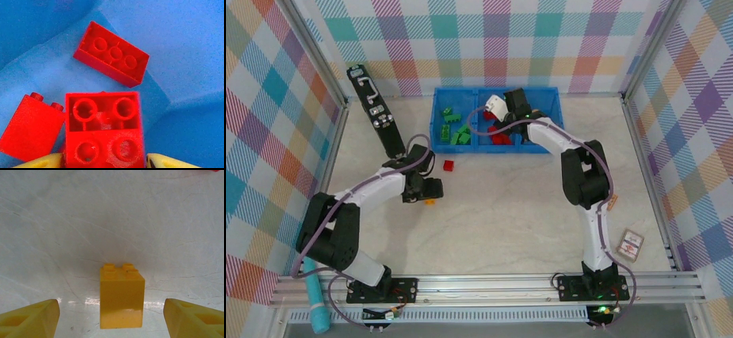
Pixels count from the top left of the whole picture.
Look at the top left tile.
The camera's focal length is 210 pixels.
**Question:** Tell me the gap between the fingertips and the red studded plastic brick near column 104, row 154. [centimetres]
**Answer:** The Euclidean distance from the gripper fingertips to the red studded plastic brick near column 104, row 154 is 1.4 centimetres.

